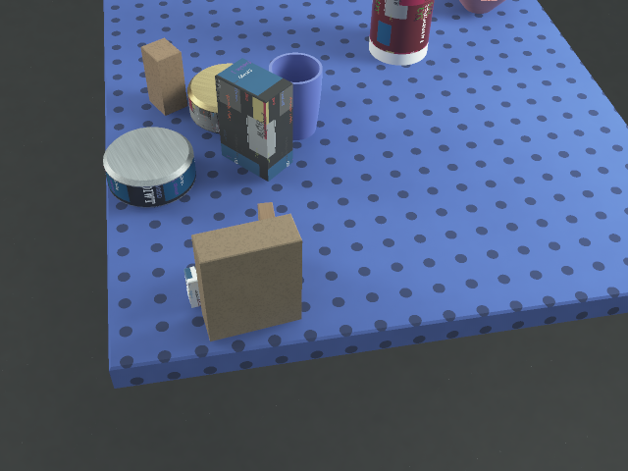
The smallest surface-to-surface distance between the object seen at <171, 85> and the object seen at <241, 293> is 27cm.
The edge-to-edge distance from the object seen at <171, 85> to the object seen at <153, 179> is 6cm.
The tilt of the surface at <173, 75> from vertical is 0°.
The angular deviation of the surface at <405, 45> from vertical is 0°.
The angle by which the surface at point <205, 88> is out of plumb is 90°.
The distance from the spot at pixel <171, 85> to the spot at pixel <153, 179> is 14cm.
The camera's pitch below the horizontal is 47°.
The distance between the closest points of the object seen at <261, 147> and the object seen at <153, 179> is 3cm.
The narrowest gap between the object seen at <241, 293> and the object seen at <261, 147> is 14cm.
